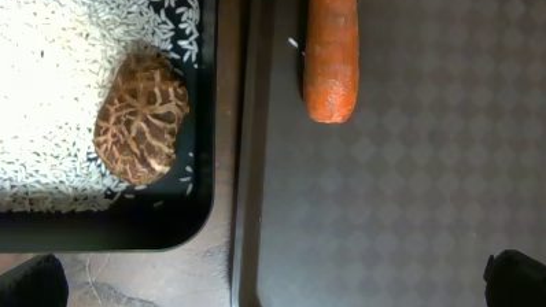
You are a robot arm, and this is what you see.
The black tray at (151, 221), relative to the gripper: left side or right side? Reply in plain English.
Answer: The answer is left.
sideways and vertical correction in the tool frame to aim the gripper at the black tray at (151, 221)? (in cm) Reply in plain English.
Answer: It's 6.6 centimeters left and 7.9 centimeters down.
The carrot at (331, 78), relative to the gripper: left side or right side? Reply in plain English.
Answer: The answer is right.
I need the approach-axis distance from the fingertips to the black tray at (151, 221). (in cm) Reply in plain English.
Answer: Close to 11.5 centimeters.
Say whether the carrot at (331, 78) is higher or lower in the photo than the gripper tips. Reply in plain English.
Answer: The carrot at (331, 78) is higher in the photo.
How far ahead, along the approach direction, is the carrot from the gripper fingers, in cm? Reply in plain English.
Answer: Approximately 13.9 centimeters.
